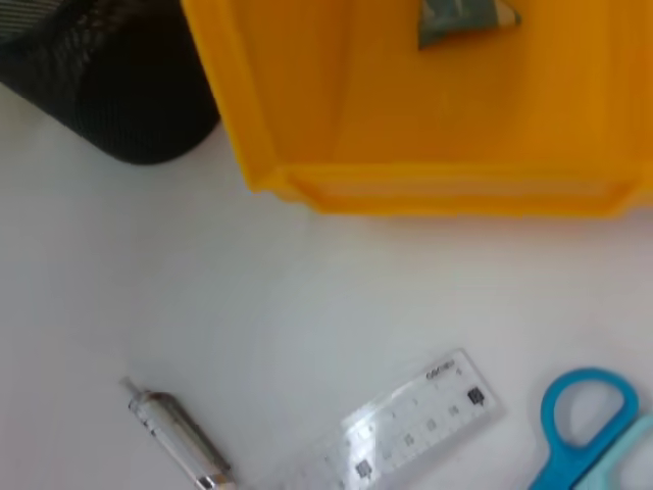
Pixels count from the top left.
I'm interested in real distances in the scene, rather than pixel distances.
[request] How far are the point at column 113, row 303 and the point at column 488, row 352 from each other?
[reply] The point at column 113, row 303 and the point at column 488, row 352 are 16.5 cm apart.
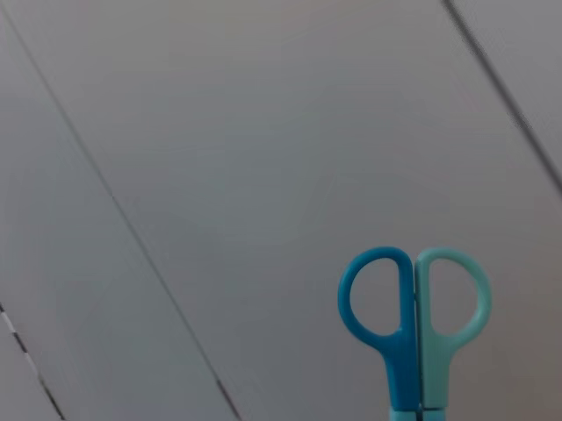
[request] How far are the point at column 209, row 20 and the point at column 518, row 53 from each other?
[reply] The point at column 209, row 20 and the point at column 518, row 53 are 22.6 cm apart.
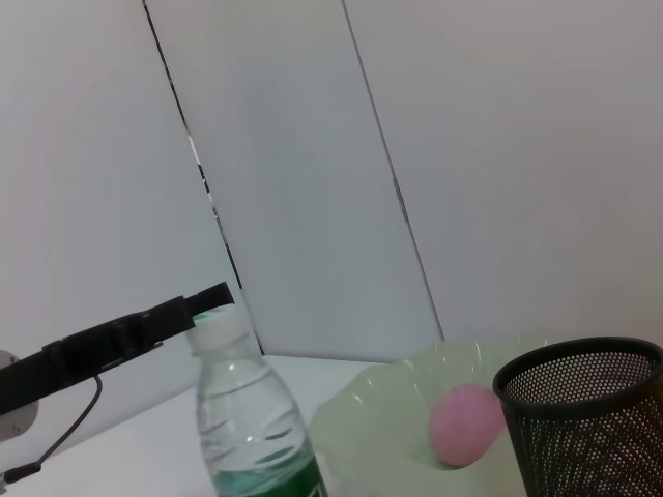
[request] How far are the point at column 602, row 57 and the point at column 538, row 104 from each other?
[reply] The point at column 602, row 57 and the point at column 538, row 104 are 6.1 cm apart.
